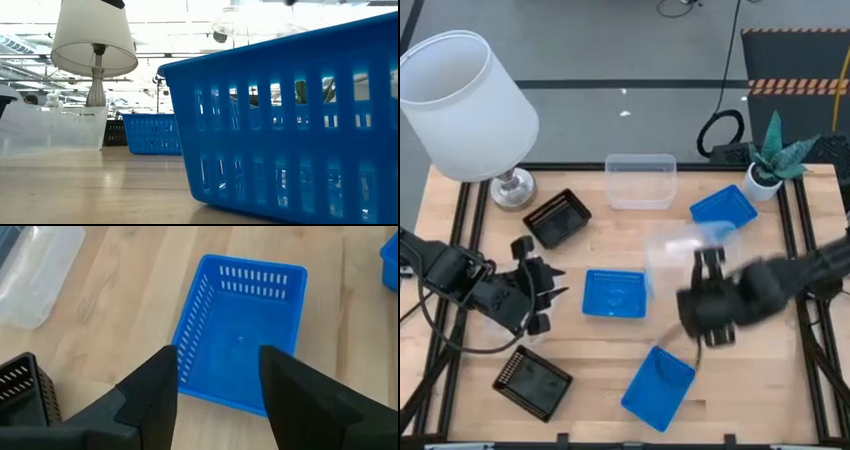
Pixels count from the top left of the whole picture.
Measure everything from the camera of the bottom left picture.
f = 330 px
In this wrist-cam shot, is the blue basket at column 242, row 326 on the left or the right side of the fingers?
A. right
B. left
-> A
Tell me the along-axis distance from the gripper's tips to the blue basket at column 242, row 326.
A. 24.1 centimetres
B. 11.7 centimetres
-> A
